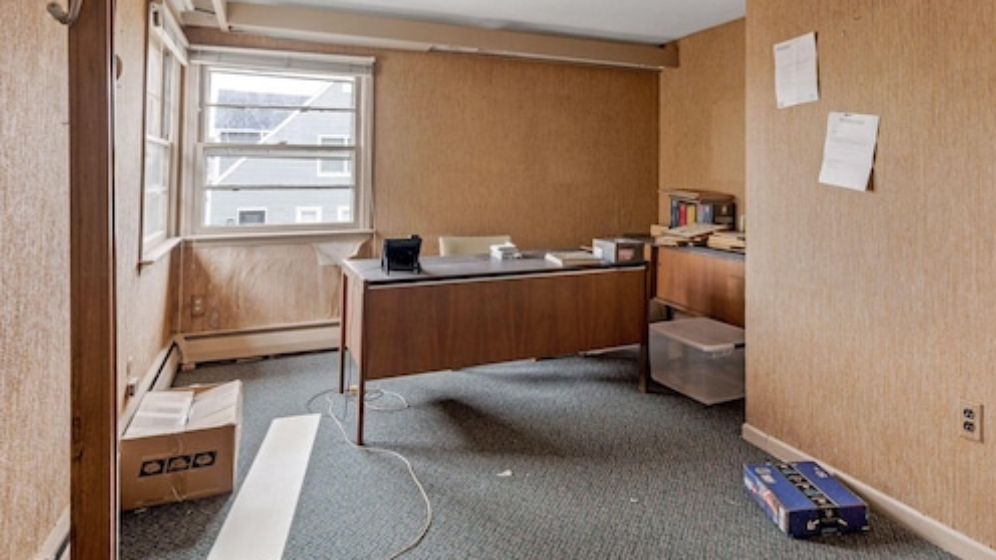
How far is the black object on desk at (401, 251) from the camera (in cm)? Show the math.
Edges: (381, 252), (421, 252)
Physical size ≈ 20.2 cm
Apparent size = 421 - 381 = 40 px
Focal length ≈ 600 px
Depth = focal length · physical size / apparent size = 600 · 20.2 / 40 = 303.0 cm
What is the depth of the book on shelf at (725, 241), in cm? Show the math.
Edges: (706, 239), (746, 243)
Physical size ≈ 26.4 cm
Apparent size = √((746 - 706)² + (243 - 239)²) = 40 px
Depth = focal length · physical size / apparent size = 600 · 26.4 / 40 = 396.0 cm
